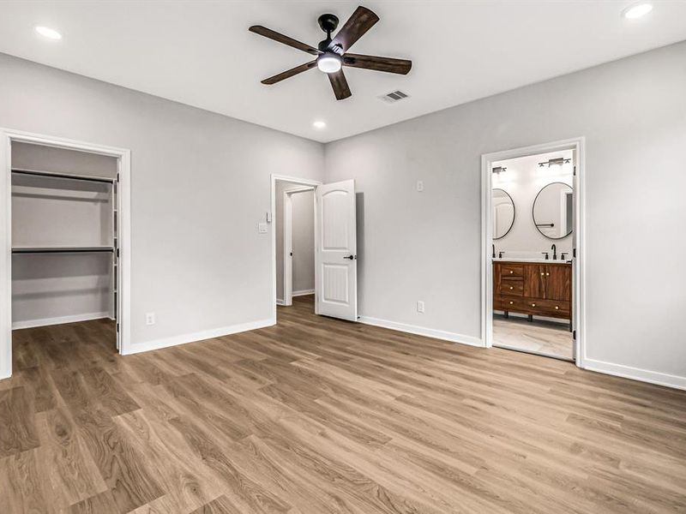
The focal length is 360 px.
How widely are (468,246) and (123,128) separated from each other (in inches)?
151

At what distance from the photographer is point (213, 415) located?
242cm

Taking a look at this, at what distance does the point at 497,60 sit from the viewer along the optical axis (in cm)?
303

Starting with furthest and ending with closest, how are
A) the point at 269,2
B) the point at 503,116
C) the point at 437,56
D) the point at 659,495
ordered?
the point at 503,116 > the point at 437,56 > the point at 269,2 > the point at 659,495

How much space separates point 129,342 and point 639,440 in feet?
14.0

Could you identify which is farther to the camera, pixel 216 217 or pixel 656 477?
pixel 216 217

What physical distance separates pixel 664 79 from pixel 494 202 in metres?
3.10

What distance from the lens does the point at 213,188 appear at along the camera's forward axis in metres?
4.36

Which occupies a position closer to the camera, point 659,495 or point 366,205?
point 659,495

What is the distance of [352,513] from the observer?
1.52 metres

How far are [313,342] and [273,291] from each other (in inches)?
45.8

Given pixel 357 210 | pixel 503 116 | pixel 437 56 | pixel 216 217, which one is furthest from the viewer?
pixel 357 210

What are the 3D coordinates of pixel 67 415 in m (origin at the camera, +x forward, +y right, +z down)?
(2.45, -1.85, 1.06)

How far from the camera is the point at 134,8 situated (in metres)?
2.44

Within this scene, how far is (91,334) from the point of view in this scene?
4647mm

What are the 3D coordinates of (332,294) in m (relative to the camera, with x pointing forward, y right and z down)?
(5.44, -0.16, 0.57)

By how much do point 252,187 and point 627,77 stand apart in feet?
13.2

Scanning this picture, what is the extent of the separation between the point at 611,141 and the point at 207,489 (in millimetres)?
3858

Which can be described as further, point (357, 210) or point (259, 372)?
point (357, 210)

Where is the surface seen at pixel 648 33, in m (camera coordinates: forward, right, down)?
(2.62, 2.28, -1.67)

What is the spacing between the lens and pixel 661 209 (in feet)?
9.26

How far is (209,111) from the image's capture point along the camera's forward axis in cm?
432

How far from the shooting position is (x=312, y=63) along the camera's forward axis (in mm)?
2592
